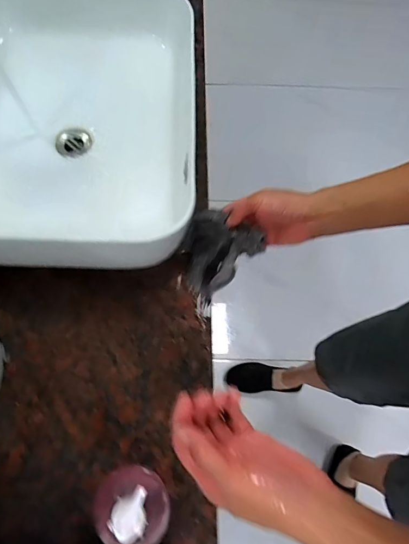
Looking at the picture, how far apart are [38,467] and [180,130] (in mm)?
520

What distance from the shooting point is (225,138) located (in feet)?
6.642

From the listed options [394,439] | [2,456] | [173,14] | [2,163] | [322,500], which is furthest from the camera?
[394,439]

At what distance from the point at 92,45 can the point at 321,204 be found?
545 millimetres

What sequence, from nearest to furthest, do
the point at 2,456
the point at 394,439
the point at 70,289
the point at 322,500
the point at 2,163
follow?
the point at 322,500
the point at 2,456
the point at 70,289
the point at 2,163
the point at 394,439

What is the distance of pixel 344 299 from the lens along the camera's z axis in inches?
53.17

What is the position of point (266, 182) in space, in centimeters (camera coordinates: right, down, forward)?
(33.1, -48.8, 220.0)

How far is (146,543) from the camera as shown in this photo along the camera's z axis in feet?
1.304

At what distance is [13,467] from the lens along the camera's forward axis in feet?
1.527

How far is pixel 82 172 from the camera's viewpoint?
2.118 ft

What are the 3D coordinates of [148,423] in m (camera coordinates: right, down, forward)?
(-0.076, 0.204, 0.509)

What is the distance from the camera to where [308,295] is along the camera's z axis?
1366 millimetres

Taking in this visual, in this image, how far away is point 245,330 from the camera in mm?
1361

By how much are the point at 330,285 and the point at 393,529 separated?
3.639 feet

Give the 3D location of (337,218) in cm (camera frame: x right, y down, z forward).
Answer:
(15.2, -6.1, 47.1)

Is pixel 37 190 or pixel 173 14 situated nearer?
pixel 37 190

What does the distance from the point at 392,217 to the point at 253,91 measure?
1600 mm

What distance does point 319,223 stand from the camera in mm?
482

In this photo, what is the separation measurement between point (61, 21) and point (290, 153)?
5.204 ft

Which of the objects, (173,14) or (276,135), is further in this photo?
(276,135)

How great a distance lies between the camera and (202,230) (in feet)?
1.858

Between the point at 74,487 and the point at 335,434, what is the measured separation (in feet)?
2.981
